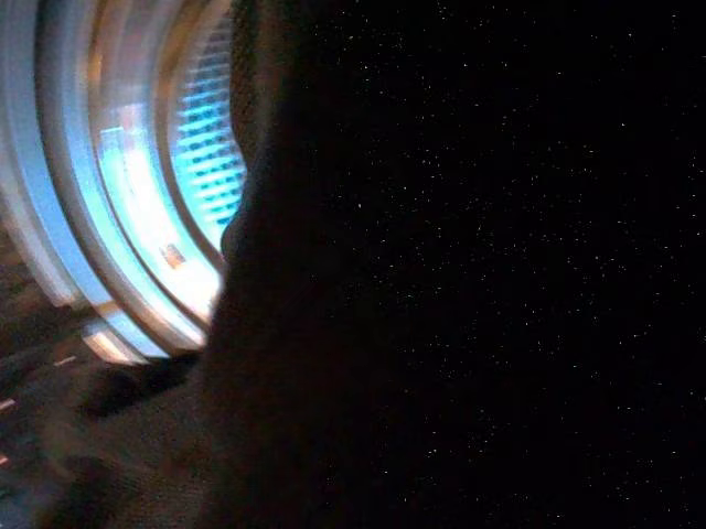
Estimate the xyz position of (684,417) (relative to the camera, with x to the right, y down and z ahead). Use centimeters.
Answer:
(4.2, 2.0, 5.6)

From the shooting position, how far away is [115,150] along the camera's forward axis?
39.7cm

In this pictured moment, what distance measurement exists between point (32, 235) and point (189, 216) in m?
0.13

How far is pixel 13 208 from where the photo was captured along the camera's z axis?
366 millimetres

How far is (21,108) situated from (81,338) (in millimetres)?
197

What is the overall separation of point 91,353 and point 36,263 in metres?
0.09

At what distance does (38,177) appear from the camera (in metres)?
0.37

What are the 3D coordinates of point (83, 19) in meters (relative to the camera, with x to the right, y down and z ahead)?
(-0.206, -0.184, 0.339)

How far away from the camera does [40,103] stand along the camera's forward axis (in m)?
0.35

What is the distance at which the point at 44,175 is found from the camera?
1.219ft

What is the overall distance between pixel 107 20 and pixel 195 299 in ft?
0.81

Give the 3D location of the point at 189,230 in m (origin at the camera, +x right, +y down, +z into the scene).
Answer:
(-0.160, -0.029, 0.437)

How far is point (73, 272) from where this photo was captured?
39.6 centimetres

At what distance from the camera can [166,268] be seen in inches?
16.99

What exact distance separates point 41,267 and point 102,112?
0.469 feet

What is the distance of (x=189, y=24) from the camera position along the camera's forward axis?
375 mm

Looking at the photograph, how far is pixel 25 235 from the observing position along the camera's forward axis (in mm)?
374

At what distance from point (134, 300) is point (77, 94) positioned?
0.18 metres
